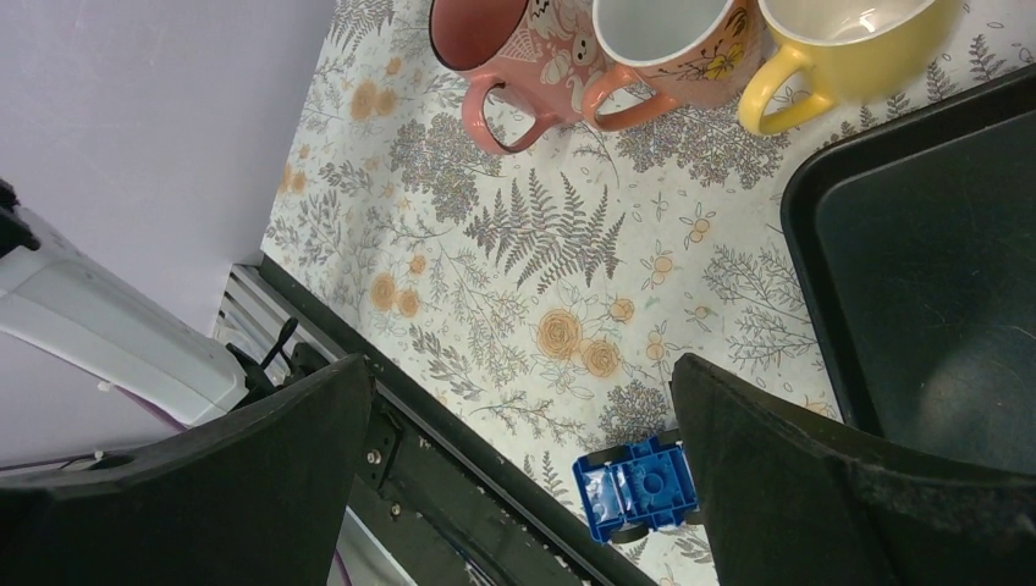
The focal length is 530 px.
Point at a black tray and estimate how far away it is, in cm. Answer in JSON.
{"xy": [908, 208], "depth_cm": 28.8}
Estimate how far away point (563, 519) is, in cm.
40.9
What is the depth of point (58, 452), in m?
0.668
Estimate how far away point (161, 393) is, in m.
0.392
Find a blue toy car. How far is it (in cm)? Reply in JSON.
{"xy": [634, 482], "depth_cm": 34.2}
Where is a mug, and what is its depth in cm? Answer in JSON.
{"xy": [861, 45], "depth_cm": 22.2}
